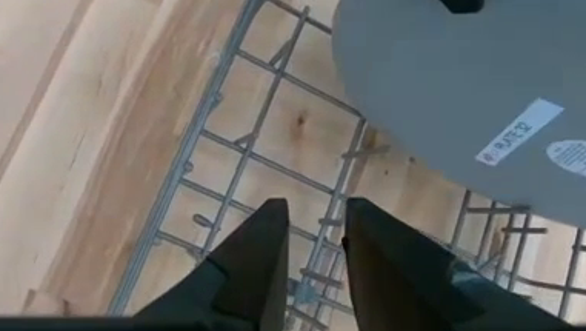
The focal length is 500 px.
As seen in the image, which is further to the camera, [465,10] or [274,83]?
[274,83]

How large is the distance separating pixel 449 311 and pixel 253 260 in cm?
2.8

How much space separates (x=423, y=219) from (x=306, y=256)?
100mm

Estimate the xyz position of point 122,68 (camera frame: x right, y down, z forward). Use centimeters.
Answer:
(-12.1, -6.8, 34.1)

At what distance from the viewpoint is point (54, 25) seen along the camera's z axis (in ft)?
1.08

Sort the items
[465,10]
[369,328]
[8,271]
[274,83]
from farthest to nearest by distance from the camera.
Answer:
[274,83] → [8,271] → [465,10] → [369,328]

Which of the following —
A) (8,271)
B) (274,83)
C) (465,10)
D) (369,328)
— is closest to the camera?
(369,328)

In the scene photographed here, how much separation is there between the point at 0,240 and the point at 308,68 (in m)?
0.24

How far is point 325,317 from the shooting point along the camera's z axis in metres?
0.36

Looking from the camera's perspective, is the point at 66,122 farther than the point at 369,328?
Yes

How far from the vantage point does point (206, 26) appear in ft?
1.19

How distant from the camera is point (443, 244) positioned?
400 millimetres

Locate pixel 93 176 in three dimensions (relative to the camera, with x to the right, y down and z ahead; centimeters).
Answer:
(-13.5, 0.7, 32.9)

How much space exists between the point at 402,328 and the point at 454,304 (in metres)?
0.01

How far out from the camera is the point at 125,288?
0.32m

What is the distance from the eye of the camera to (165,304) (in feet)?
0.20

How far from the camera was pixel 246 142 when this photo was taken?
0.36m

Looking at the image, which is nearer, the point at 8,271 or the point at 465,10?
the point at 465,10

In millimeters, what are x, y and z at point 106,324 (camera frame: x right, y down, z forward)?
(-13, 11, 36)

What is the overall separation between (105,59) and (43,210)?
0.11 meters

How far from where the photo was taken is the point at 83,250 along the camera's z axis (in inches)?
12.73

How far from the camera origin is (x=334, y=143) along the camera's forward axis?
0.38 metres

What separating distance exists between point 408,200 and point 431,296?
1.100 feet
